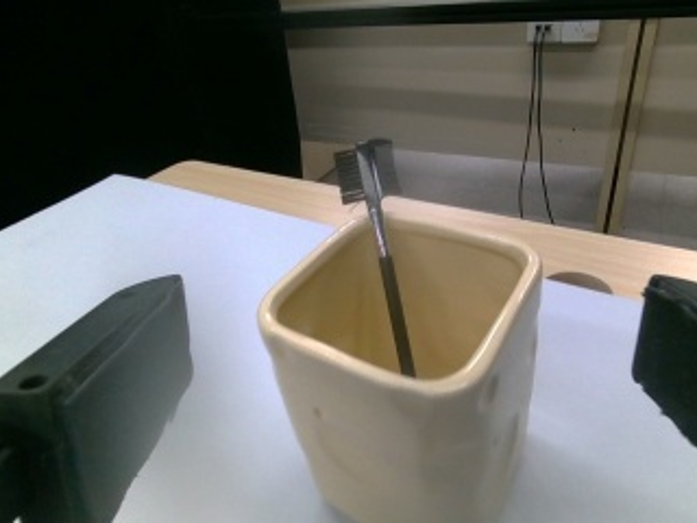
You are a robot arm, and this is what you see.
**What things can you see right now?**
I can see a cream cup, a dark comb-headed tool, a white surface on a wooden table, a wall socket with black cables, and my gripper fingers.

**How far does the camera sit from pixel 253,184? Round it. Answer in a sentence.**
From where the picture was taken, pixel 253,184 is about 57 centimetres away.

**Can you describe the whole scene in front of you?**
A cream-coloured, square-shaped cup with rounded corners stands on a white surface between my two dark gripper fingers, with a slim dark tool with a small comb-like head leaning inside it. Behind it is the edge of a light wood table, and further back a beige panelled wall has a white socket with two black cables hanging from it. A large black area fills the upper left.

